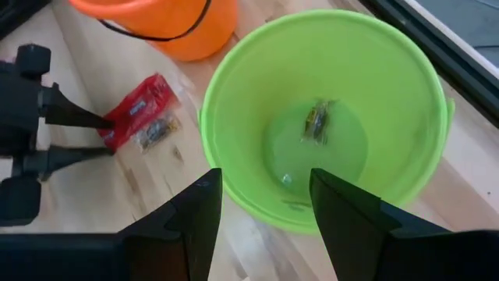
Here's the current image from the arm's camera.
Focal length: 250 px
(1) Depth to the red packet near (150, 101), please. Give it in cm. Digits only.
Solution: 32.5
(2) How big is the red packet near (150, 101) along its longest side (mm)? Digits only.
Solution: 111
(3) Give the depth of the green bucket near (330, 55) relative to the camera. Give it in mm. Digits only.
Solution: 200
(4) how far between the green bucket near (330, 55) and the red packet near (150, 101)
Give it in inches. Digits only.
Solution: 9.0
